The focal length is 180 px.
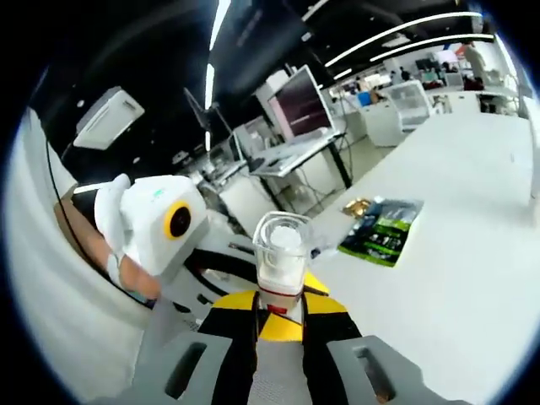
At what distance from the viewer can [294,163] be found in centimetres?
47.4

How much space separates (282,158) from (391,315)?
0.497 metres

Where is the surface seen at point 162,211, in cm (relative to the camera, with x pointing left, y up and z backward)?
(7.2, 0.0, -9.1)

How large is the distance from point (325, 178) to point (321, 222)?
165.7 cm

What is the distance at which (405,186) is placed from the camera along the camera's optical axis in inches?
12.95

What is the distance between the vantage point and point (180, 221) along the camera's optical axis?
0.352 ft

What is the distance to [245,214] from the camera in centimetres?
170.2

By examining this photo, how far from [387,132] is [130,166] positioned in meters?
5.139

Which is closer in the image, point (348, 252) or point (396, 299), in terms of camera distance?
point (396, 299)

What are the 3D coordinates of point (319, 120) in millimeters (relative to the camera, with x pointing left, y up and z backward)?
(-124, 296, -519)

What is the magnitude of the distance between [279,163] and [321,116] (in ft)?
0.681

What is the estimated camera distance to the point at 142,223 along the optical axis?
0.273 ft

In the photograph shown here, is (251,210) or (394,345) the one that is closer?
(394,345)

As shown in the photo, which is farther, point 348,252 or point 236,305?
point 348,252

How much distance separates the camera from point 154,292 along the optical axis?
0.127m

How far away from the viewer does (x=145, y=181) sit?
10.5 cm

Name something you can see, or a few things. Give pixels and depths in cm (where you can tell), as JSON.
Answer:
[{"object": "green sachet", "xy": [381, 234], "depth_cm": 26.3}, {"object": "white table", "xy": [456, 245]}]

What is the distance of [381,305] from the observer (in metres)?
0.170
